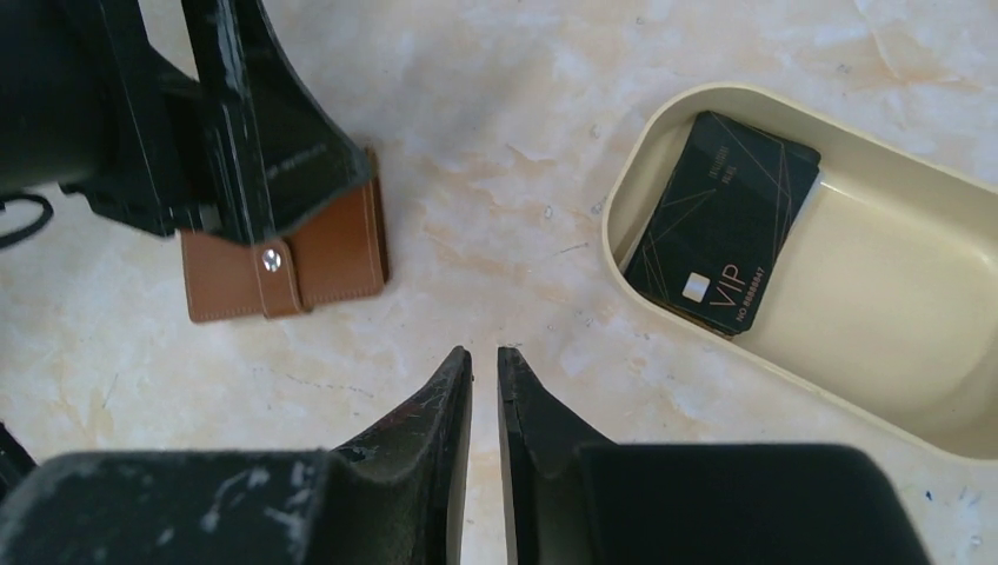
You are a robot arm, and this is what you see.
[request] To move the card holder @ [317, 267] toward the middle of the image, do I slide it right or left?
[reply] right
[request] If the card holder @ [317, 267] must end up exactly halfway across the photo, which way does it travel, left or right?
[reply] right
